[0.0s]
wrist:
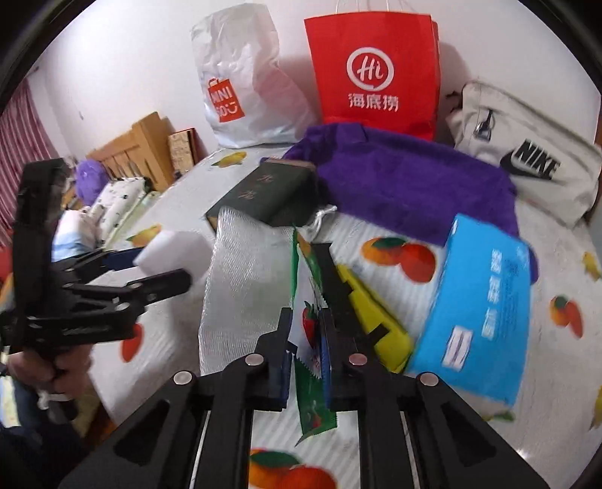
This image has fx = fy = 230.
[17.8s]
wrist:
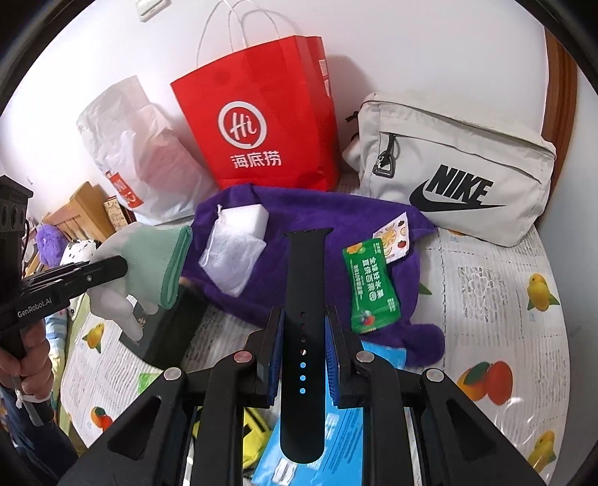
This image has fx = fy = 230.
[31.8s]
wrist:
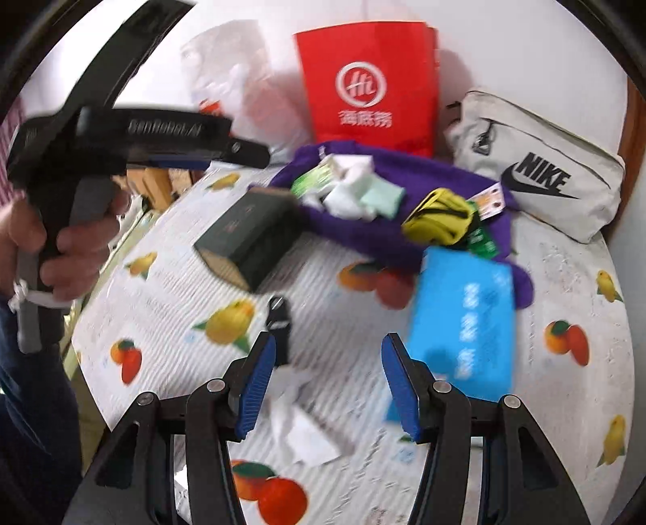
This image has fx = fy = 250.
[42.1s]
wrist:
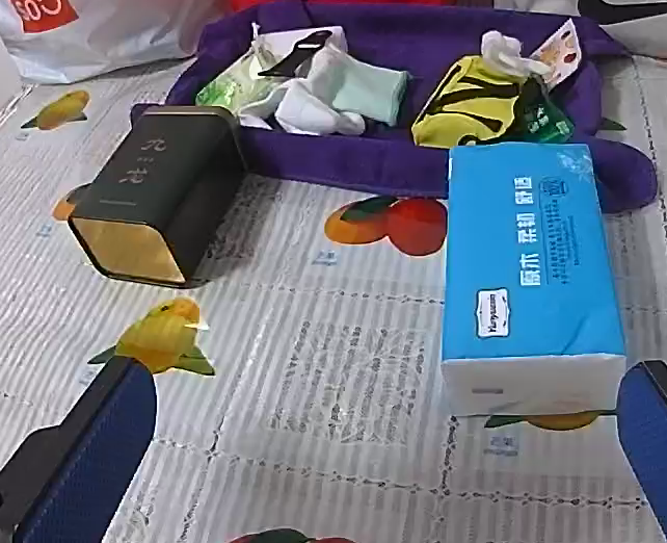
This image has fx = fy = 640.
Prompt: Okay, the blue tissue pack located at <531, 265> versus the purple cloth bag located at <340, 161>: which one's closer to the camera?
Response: The blue tissue pack.

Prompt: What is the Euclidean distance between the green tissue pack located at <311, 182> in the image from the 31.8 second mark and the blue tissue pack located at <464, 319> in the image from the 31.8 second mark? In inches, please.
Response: 10.3 in.

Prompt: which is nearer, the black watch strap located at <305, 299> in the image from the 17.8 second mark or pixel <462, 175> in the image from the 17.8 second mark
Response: The black watch strap located at <305, 299> in the image from the 17.8 second mark.

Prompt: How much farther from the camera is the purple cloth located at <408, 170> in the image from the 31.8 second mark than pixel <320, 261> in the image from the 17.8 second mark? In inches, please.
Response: 9.9 in.

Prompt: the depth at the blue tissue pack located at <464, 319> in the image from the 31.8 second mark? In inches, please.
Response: 6.3 in.

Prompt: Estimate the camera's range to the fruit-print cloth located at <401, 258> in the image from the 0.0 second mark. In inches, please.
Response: 9.1 in.

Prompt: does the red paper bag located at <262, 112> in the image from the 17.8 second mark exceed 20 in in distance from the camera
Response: No.

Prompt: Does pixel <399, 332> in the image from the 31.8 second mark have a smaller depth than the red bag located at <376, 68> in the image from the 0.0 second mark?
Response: Yes.

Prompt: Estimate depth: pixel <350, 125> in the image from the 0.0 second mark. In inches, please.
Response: 15.2 in.

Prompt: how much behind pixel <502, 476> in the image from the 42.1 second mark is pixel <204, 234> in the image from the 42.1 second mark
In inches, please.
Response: 5.4 in.

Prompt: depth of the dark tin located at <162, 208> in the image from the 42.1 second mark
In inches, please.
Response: 15.3 in.

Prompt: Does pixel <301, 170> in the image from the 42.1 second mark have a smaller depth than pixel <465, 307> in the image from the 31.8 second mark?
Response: No.

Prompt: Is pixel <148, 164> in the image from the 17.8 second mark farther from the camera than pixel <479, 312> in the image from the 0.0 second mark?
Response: Yes.

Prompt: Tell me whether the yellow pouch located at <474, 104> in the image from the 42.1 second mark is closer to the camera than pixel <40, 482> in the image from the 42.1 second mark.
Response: No.

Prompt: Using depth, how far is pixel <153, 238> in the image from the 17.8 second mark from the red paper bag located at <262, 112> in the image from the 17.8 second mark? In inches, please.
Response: 8.9 in.

